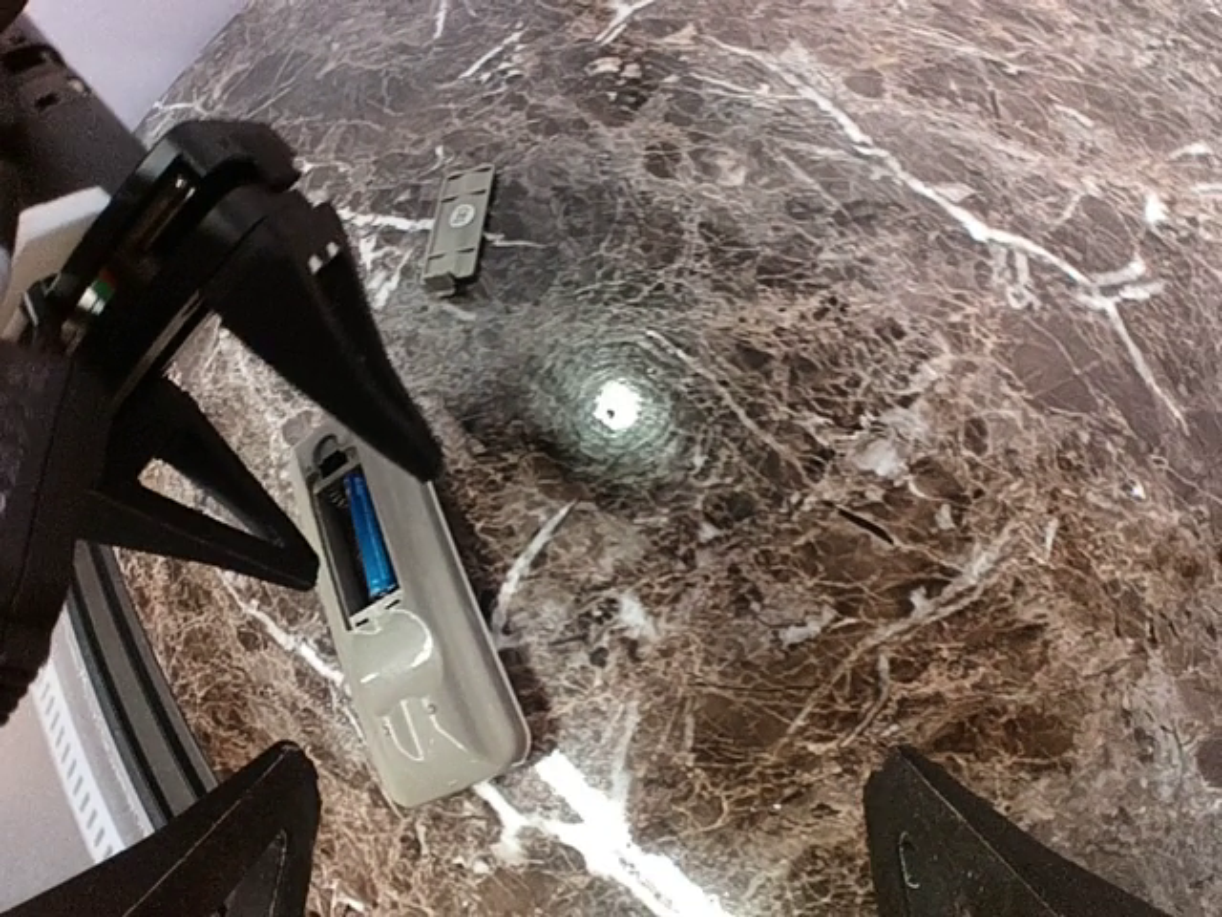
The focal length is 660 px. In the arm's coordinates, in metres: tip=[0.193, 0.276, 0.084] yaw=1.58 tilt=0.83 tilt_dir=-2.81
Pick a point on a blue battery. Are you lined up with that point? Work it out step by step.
Blue battery: pixel (371, 545)
Going straight down, the gripper lands at: (691, 742)
Error right in the picture ≈ -0.092 m
Error up in the picture ≈ 0.056 m
Picture right, in the arm's axes = (cos(yaw), sin(yaw)) = (cos(1.58), sin(1.58)) = (-0.009, 1.000)
Picture up, in the arm's axes = (-sin(yaw), cos(yaw)) = (-1.000, -0.009)
Move = error right × picture right + error up × picture up = -0.092 × (-0.009, 1.000) + 0.056 × (-1.000, -0.009) = (-0.055, -0.093) m
Goal = tip + move = (0.193, 0.276) + (-0.055, -0.093) = (0.138, 0.183) m
Distance to move = √((-0.055)² + (-0.093)²) = 0.108 m
Lined up (within 0.02 m)? 0.108 ≥ 0.02, so no
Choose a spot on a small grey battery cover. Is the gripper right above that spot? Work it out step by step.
Small grey battery cover: pixel (451, 258)
Going straight down, the gripper lands at: (691, 742)
Error right in the picture ≈ -0.082 m
Error up in the picture ≈ 0.169 m
Picture right, in the arm's axes = (cos(yaw), sin(yaw)) = (cos(1.58), sin(1.58)) = (-0.009, 1.000)
Picture up, in the arm's axes = (-sin(yaw), cos(yaw)) = (-1.000, -0.009)
Move = error right × picture right + error up × picture up = -0.082 × (-0.009, 1.000) + 0.169 × (-1.000, -0.009) = (-0.168, -0.084) m
Goal = tip + move = (0.193, 0.276) + (-0.168, -0.084) = (0.025, 0.192) m
Distance to move = √((-0.168)² + (-0.084)²) = 0.188 m
Lined up (within 0.02 m)? 0.188 ≥ 0.02, so no
